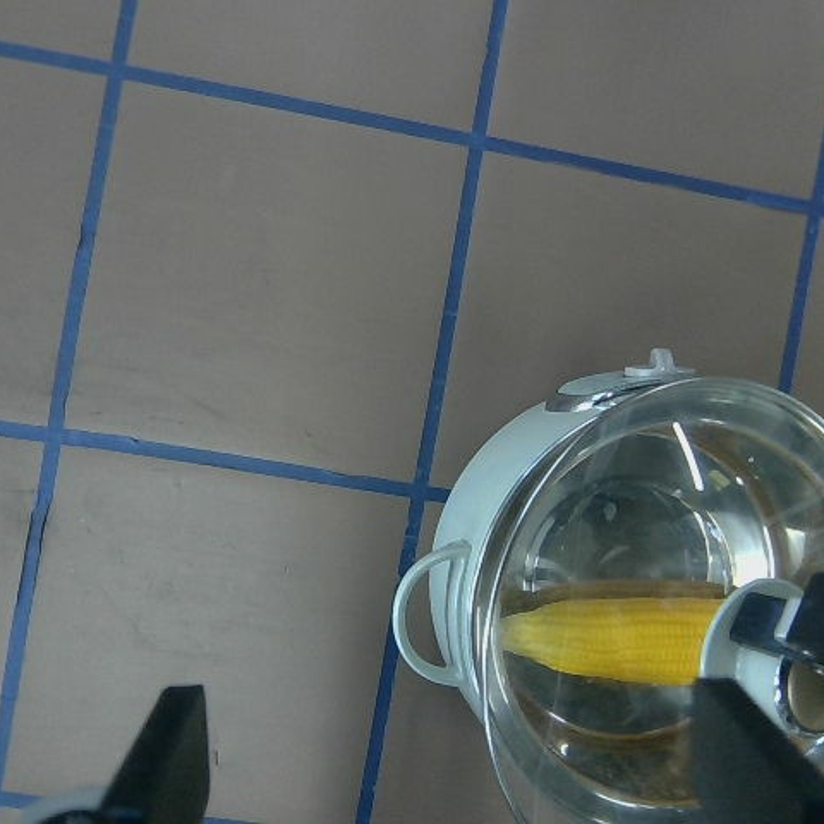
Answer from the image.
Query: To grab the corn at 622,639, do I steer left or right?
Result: right
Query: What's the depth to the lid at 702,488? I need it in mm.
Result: 491
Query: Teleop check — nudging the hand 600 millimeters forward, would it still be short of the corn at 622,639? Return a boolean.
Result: False
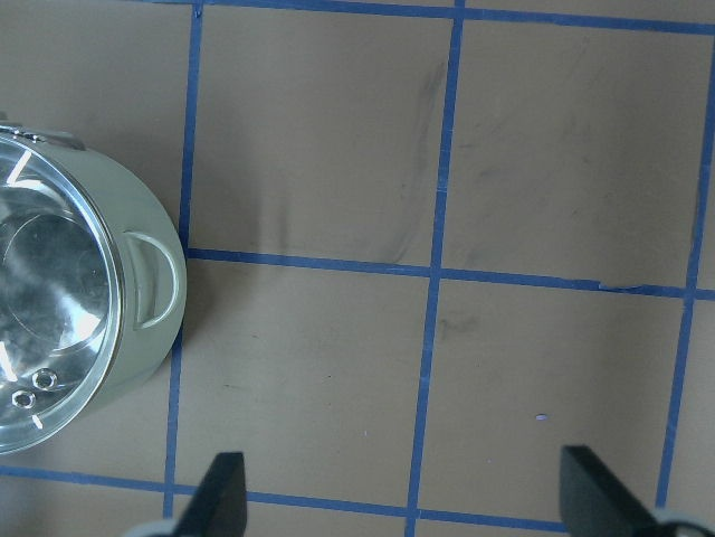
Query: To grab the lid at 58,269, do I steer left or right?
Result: left
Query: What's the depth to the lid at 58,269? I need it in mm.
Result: 467
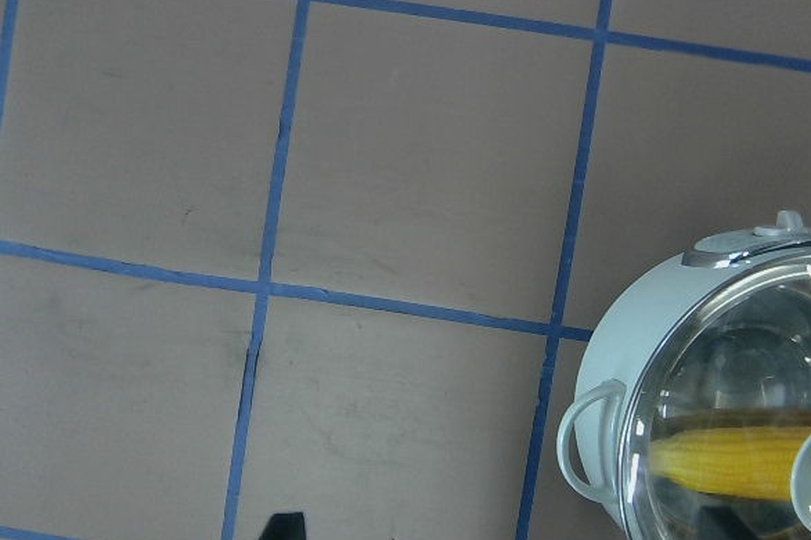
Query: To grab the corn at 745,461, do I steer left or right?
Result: right
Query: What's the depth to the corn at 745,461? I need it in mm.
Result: 429
